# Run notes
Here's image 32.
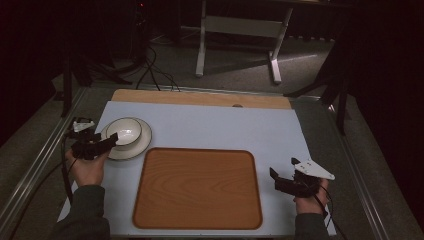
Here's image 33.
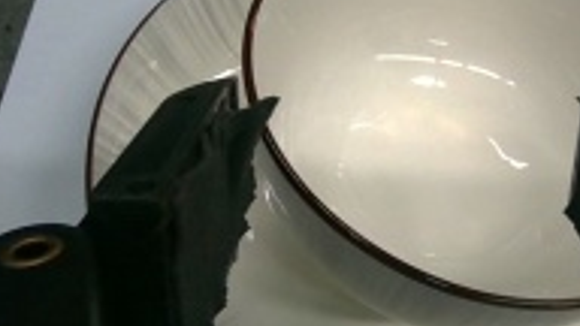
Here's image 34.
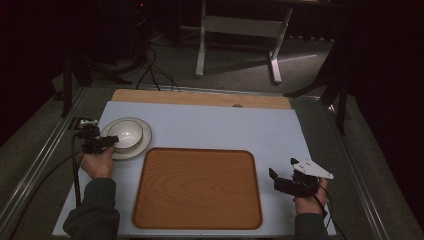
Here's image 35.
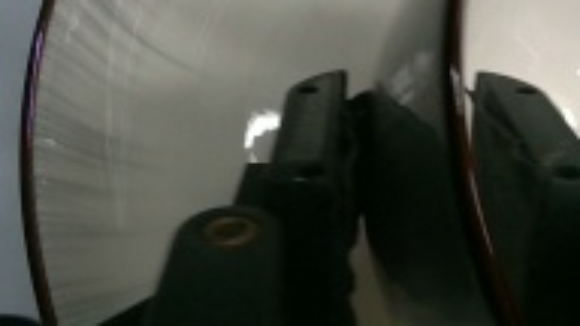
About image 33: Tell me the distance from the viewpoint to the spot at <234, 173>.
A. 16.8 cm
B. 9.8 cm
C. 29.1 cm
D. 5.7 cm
B. 9.8 cm
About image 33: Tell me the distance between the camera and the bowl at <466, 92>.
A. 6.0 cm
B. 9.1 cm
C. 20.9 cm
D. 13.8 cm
C. 20.9 cm
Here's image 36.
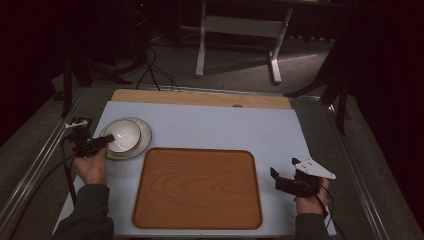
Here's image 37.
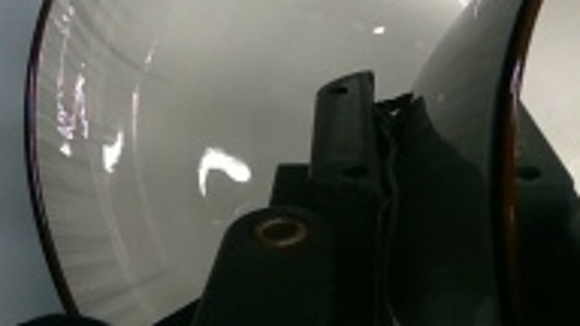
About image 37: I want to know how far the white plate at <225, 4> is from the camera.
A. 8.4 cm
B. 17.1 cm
B. 17.1 cm
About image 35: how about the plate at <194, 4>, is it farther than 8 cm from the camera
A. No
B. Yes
B. Yes
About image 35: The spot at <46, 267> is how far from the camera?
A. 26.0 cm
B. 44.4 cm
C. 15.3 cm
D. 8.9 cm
D. 8.9 cm
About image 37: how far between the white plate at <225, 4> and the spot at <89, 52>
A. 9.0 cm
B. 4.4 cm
B. 4.4 cm
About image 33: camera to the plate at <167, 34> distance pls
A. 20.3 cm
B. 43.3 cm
A. 20.3 cm
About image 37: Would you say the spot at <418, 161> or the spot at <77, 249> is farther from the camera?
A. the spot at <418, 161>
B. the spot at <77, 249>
B. the spot at <77, 249>
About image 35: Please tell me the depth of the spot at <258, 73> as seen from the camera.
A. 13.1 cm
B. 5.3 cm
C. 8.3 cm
A. 13.1 cm
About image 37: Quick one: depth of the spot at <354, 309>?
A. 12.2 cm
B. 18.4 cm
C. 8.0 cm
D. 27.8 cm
C. 8.0 cm
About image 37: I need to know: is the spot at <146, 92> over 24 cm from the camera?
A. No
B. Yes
A. No
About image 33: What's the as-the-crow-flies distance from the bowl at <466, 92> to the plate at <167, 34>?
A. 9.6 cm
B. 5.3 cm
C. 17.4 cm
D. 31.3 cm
A. 9.6 cm
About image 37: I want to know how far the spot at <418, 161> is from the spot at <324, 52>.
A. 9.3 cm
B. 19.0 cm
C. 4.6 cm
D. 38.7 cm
A. 9.3 cm
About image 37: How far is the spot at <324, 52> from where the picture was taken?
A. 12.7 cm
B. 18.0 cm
B. 18.0 cm
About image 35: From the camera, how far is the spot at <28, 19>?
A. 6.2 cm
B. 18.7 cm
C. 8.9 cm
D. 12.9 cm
D. 12.9 cm
